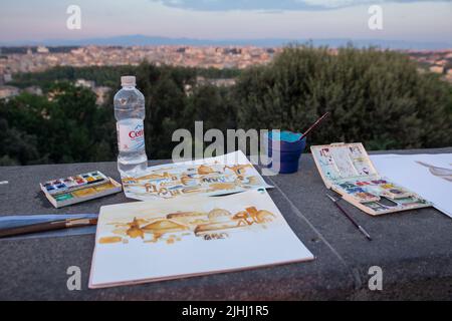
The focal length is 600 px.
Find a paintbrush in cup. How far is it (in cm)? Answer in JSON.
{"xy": [314, 124], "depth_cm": 118.0}
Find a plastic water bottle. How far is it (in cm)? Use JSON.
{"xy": [130, 128], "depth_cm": 112.4}
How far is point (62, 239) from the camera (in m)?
0.94
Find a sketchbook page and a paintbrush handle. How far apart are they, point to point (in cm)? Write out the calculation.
Sketchbook page: pixel (190, 239), depth: about 92.7 cm
Paintbrush handle: pixel (353, 221), depth: about 98.5 cm
Difference across the image: about 26.6 cm
Depth difference = 98.5 - 92.7 = 5.8 cm
Straight-line distance = sqrt(difference across the image^2 + depth difference^2) = sqrt(26.6^2 + 5.8^2) = 27.2 cm
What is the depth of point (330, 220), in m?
1.00
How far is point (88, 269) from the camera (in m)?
0.86
